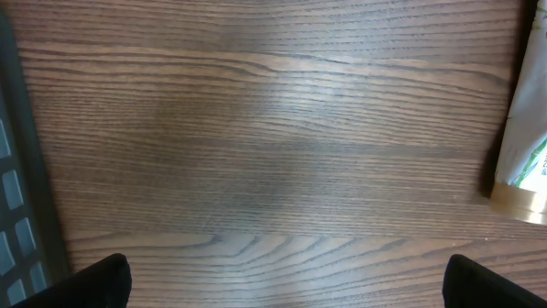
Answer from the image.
### How far forward of the tool tip is the tube, along the tool axis (cm)?
14.4cm

### What lateral offset do the fingertips have to make up to be aligned with the tube (cm)?
20.4cm to the right

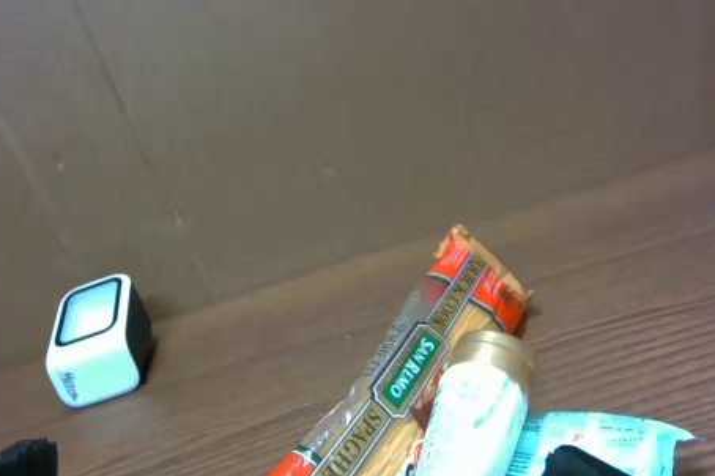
### How far forward of the tool tip is the teal packet, along the tool axis (cm)?
12.2cm

### What lateral offset do the fingertips have to make up to be aligned with the teal packet (cm)?
16.2cm to the right

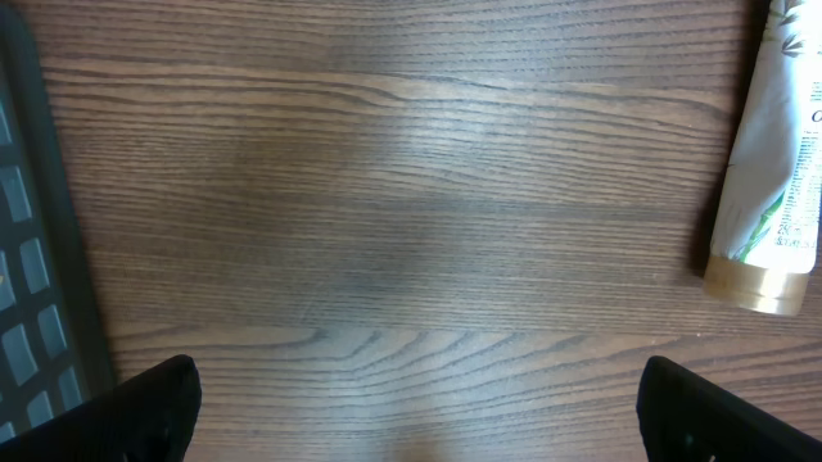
### How far forward of the tool tip is the tube, along the tool axis (cm)?
14.2cm

### What lateral offset do the fingertips have to make up to be aligned with the tube (cm)?
20.3cm to the right

